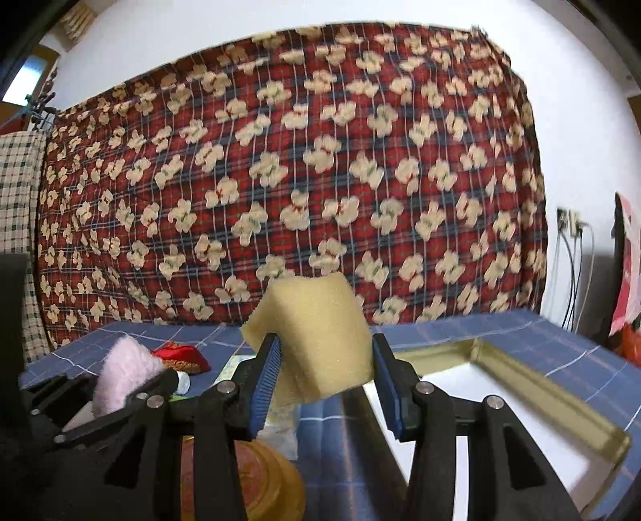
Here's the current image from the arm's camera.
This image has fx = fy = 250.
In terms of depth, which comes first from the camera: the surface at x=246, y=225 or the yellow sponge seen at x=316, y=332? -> The yellow sponge seen at x=316, y=332.
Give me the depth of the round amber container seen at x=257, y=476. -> Approximately 4.5 inches.
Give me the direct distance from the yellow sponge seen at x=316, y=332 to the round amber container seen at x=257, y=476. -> Approximately 4.4 inches.
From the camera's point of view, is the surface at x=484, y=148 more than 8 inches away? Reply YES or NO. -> YES.
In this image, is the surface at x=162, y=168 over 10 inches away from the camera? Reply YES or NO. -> YES.
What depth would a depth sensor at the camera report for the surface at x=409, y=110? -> Approximately 17.1 inches.
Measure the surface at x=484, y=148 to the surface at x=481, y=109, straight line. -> Approximately 4.9 inches.
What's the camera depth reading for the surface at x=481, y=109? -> Approximately 16.9 inches.
